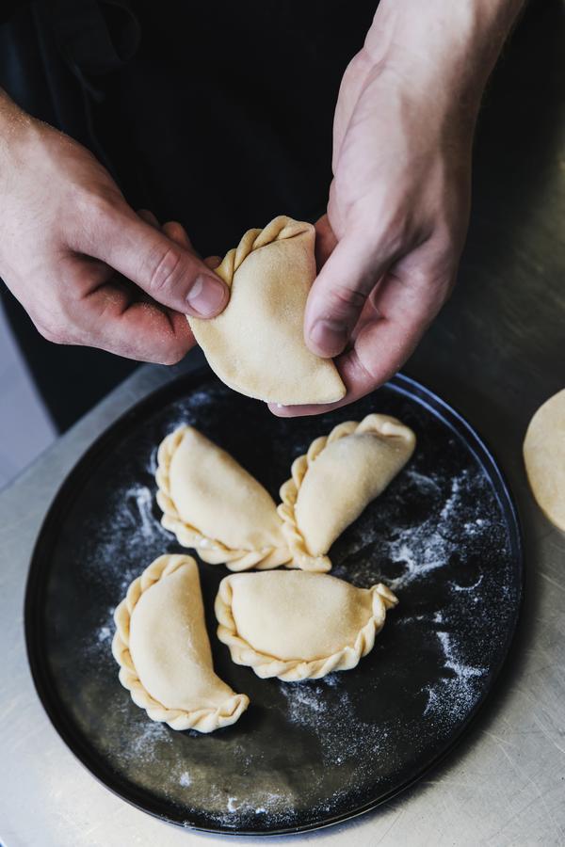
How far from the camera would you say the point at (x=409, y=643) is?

0.617 metres

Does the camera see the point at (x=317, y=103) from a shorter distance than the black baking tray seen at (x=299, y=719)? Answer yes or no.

no

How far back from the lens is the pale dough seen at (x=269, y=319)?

0.613 metres

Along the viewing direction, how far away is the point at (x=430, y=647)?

0.612 metres

